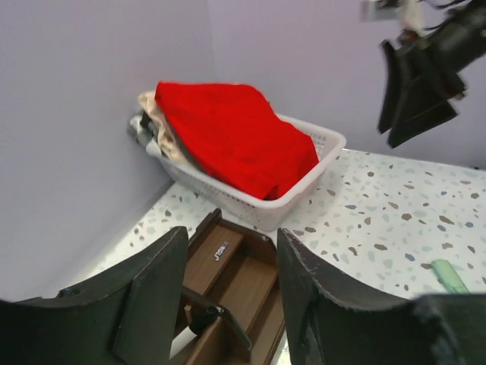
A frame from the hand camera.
1. How far must I translate sideways so my jaws align with the organizer at (x=266, y=214)?
0.039 m right.
2. Suppose you drive the end effector forward by 0.12 m. Would you still come up short of the organizer at (x=266, y=214)? Reply YES or NO.
YES.
